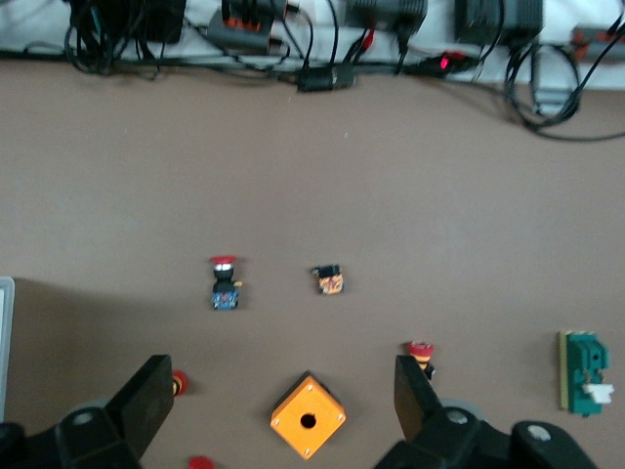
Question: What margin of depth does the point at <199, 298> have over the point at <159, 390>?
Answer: 436 mm

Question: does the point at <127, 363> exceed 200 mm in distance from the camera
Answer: yes

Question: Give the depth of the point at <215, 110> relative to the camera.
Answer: 588 mm

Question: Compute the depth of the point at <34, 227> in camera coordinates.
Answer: 567 mm

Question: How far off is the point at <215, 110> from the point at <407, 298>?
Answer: 418 mm

